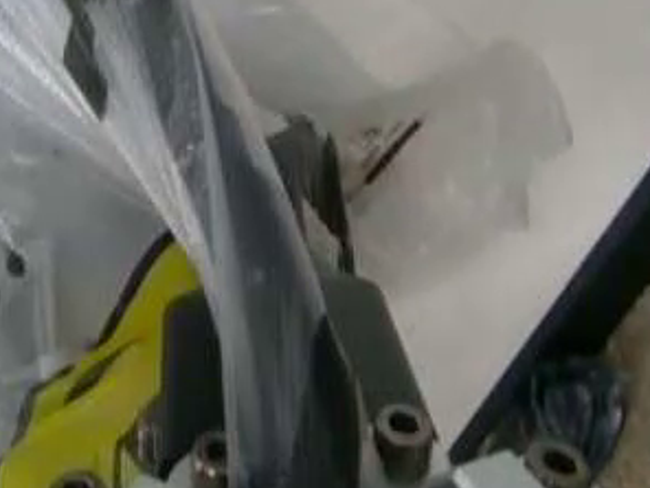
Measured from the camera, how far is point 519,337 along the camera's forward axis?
505 mm

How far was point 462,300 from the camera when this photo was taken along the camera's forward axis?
0.473 m

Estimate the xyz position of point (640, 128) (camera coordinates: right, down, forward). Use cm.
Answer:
(17.7, -5.0, 45.6)

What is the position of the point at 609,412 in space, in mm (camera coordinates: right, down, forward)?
(177, 81, 499)

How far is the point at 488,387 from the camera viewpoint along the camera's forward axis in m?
0.519

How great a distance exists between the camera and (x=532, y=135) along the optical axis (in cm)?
43.3

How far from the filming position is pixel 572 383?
50.5 centimetres

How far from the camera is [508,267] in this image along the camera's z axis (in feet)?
1.547

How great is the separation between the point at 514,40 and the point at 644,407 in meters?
0.205

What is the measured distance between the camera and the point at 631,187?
47.5 cm

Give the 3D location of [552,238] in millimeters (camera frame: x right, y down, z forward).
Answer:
(135, -2, 474)

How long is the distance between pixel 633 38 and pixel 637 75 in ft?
0.064

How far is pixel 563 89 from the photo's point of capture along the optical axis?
42.8cm

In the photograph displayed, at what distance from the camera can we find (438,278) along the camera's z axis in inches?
17.89
